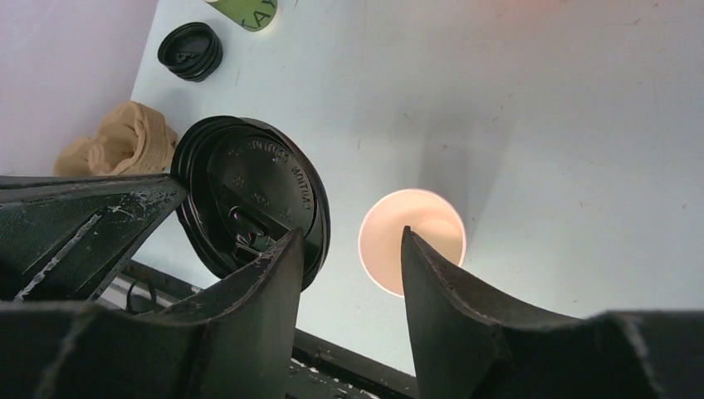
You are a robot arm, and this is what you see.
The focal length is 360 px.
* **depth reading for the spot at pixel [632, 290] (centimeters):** 31.2
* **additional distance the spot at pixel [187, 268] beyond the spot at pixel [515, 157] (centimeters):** 15.8
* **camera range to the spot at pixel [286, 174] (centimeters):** 15.6
